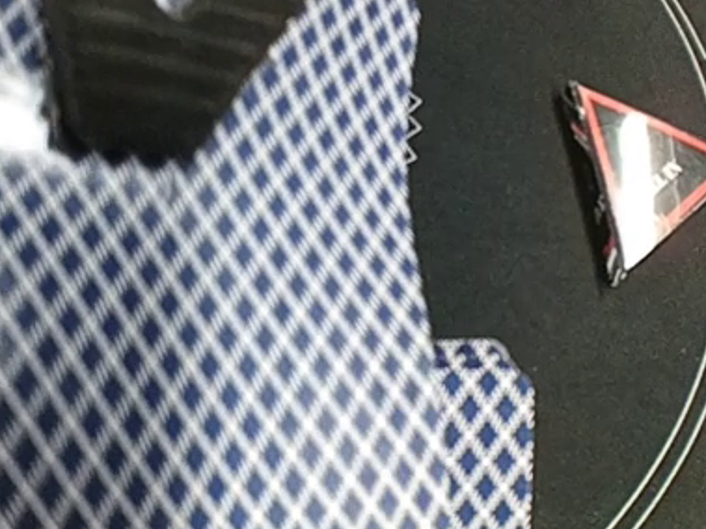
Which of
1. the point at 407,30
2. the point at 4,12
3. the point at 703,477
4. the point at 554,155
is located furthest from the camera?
the point at 554,155

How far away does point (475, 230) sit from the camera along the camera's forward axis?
0.623 ft

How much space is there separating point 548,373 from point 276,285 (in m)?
0.133

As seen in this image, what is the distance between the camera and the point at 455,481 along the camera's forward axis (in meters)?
0.068

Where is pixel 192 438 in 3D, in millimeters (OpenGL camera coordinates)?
(-15, -16, -55)

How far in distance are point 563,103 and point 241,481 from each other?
184 mm

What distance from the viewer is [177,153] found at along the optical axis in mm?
62

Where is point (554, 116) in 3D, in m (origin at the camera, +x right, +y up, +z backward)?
(0.068, 0.050, -0.201)

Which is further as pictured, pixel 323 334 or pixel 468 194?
pixel 468 194

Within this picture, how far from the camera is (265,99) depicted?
0.226 ft

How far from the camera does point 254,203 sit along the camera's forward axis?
2.57 inches

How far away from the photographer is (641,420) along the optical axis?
0.170m

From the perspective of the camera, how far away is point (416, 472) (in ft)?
0.220

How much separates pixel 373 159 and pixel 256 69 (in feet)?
0.061

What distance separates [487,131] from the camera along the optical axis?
20.0 centimetres

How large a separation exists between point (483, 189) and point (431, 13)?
0.072 m

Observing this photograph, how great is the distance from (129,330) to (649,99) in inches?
8.10

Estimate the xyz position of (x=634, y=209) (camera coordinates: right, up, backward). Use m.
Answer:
(0.086, 0.017, -0.180)

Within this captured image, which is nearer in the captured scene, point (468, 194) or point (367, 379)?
point (367, 379)

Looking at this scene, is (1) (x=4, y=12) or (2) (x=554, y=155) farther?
(2) (x=554, y=155)

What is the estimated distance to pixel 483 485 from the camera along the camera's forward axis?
0.068 m

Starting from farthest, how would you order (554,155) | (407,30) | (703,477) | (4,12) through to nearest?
(554,155) > (703,477) > (407,30) > (4,12)
